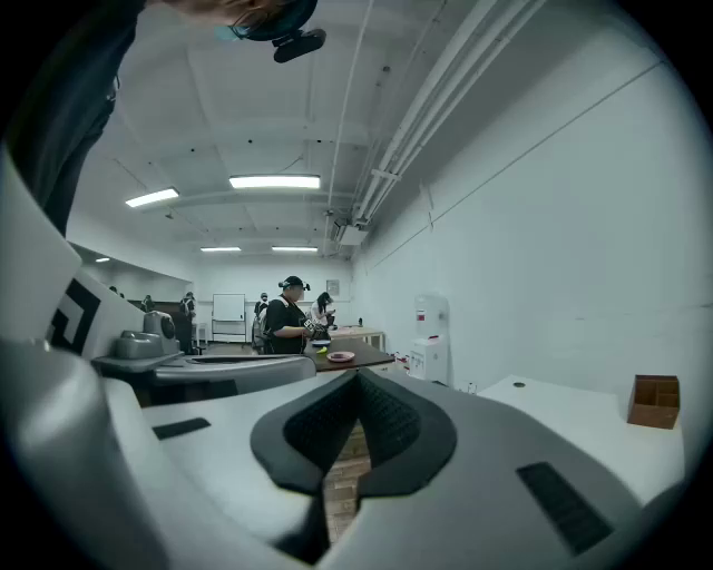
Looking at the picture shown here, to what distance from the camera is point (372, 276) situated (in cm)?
389.6

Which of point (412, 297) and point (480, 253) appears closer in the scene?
point (480, 253)

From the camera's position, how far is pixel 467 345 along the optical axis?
51.33 inches

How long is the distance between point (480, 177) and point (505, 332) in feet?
4.095

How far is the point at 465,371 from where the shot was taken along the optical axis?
4.246 feet

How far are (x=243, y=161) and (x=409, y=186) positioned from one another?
106.25 inches

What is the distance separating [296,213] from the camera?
368.7 centimetres

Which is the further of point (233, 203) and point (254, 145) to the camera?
point (233, 203)

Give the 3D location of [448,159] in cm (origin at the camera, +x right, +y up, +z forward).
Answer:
(95.2, 132.9, 140.0)

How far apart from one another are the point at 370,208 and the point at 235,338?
556.6cm

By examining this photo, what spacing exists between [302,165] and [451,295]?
2970 millimetres

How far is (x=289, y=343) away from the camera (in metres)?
1.456

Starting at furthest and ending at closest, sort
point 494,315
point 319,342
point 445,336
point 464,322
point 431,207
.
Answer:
point 319,342 → point 431,207 → point 445,336 → point 464,322 → point 494,315

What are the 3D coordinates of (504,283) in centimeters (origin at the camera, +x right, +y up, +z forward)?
(105.0, 1.6, 98.5)

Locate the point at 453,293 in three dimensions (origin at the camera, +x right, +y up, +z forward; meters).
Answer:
(0.930, -0.076, 1.501)

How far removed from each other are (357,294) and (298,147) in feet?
13.674

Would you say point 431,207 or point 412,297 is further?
point 412,297

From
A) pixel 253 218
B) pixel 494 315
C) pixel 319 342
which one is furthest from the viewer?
pixel 253 218

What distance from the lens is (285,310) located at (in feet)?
4.821

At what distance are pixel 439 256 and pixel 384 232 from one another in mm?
1679

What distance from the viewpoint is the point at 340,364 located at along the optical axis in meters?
1.317

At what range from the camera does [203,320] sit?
4433 millimetres

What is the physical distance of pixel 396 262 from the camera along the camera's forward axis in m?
2.726
